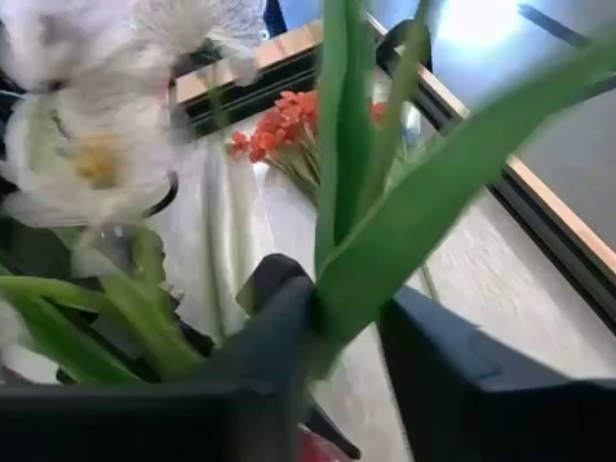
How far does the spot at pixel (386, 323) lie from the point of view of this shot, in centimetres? 9.8 cm
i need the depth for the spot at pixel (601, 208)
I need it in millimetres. 1229 mm
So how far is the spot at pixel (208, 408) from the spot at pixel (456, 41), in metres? 2.234 m
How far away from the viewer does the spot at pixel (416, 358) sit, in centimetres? 8.0 cm
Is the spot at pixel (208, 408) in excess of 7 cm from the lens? No
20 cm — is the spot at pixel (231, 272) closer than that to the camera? No
